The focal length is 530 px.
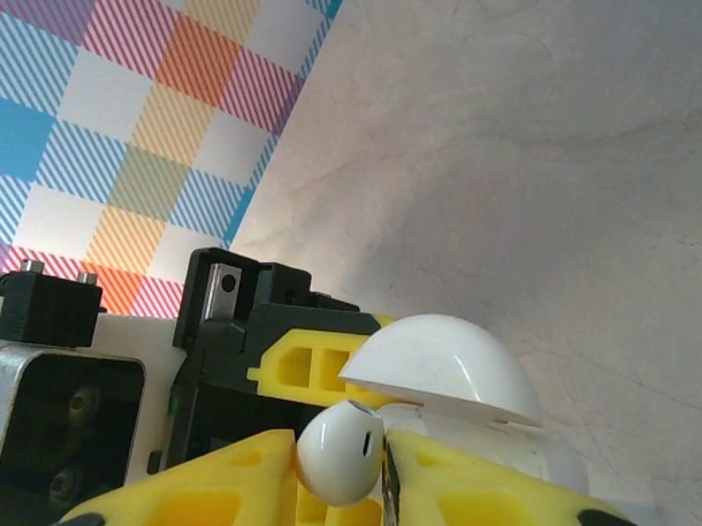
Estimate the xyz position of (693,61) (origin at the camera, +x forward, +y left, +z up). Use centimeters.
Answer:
(31.3, -20.0, 11.8)

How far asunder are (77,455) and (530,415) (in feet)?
0.328

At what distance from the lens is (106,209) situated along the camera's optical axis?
68.6 cm

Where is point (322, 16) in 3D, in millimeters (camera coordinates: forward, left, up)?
(713, 40, 335)

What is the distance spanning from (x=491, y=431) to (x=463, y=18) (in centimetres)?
45.6

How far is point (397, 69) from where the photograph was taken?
533 mm

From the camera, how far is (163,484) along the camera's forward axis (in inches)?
2.74

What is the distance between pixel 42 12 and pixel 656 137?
0.609m

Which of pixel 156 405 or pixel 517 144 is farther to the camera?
pixel 517 144

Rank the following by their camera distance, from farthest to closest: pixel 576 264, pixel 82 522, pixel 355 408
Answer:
1. pixel 576 264
2. pixel 355 408
3. pixel 82 522

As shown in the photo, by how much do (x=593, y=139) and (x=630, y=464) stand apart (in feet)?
0.654

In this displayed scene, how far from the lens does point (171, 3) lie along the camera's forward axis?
61.8cm

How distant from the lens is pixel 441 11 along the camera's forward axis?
502 mm

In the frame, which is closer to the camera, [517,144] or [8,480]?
[8,480]

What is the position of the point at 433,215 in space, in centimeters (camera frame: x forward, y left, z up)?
(44.5, -6.9, 3.9)

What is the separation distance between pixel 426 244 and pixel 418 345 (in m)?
0.345

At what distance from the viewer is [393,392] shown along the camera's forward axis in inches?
4.44

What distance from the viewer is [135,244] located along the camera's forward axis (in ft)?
2.381

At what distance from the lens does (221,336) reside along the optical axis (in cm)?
15.5

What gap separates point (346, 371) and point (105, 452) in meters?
0.064

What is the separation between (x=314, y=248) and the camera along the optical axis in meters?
0.571

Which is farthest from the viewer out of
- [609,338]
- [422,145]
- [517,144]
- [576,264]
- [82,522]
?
[422,145]

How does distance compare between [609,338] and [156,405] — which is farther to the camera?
[609,338]
